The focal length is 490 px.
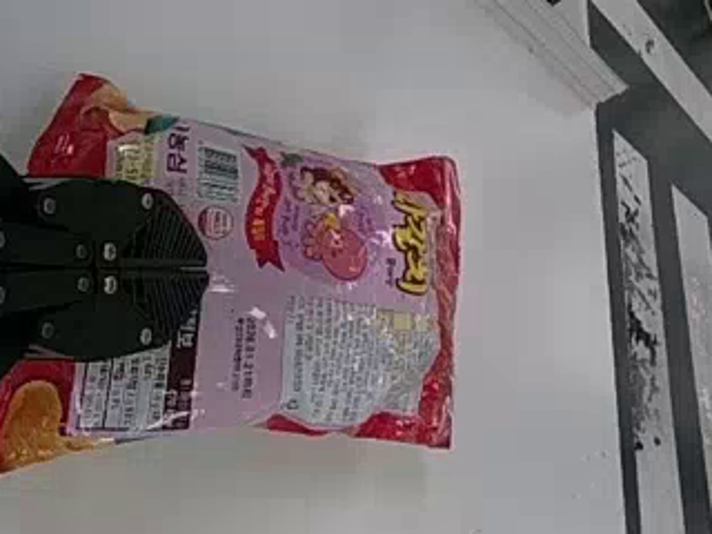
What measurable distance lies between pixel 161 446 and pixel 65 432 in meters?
0.055

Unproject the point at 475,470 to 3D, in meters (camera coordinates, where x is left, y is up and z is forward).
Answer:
(-0.086, -0.148, 0.349)

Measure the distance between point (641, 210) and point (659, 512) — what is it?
4.870 feet

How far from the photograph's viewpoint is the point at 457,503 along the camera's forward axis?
33.2cm

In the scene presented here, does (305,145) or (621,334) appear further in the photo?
(621,334)

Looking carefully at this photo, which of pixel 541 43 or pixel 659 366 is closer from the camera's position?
pixel 541 43

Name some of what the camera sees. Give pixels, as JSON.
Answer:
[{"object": "barcode", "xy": [219, 172]}]

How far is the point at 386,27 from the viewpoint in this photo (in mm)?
402

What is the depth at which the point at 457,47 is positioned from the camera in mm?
459

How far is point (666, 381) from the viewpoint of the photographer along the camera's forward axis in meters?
2.326

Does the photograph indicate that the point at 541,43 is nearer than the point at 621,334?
Yes

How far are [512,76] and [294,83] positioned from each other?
0.291 meters

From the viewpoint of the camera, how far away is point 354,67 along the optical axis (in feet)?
1.204

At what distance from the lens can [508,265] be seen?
43.1 cm

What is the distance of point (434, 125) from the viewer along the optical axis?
1.351 ft

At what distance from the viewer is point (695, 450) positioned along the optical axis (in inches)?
92.79

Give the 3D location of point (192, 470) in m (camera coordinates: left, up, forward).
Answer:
(0.079, -0.098, 0.233)

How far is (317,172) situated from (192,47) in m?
0.121
